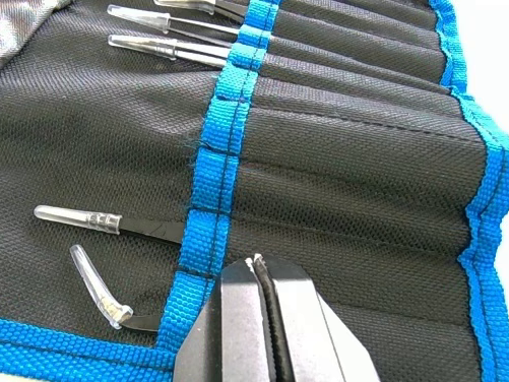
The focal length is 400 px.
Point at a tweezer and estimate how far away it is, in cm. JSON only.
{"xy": [97, 220], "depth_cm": 10.8}
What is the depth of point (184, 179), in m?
0.115
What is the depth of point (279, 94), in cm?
12.5
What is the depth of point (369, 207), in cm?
11.1
